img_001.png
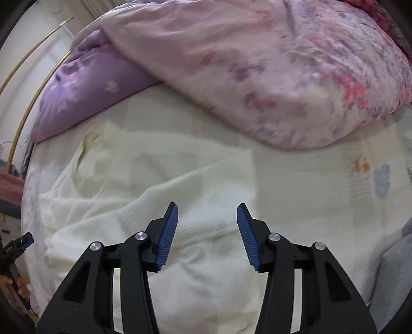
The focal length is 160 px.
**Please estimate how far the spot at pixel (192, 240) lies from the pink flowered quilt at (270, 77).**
I'd say 24.7 cm.

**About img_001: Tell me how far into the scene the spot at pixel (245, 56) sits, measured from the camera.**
19.0 cm.

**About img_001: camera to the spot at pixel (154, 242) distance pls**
The camera is 7.7 cm from the spot at pixel (154, 242).

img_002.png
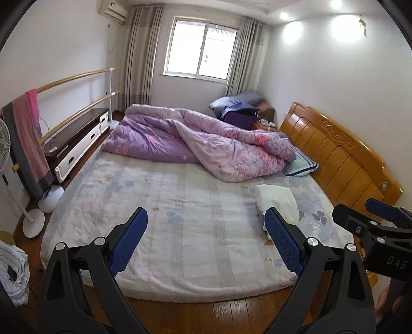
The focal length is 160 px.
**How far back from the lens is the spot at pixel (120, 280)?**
45.3 cm.

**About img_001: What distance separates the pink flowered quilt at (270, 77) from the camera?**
I'd estimate 18.1 cm.

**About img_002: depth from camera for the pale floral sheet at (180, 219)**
Somewhere near 79.3 cm.

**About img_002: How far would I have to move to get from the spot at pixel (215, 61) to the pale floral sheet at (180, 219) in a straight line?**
Straight line: 342.1 cm.

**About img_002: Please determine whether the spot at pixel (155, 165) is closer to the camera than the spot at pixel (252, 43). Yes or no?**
Yes

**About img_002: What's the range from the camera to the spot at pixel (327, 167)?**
The depth is 119.1 cm.

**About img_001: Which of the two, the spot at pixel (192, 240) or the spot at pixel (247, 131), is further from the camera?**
The spot at pixel (247, 131) is more distant.

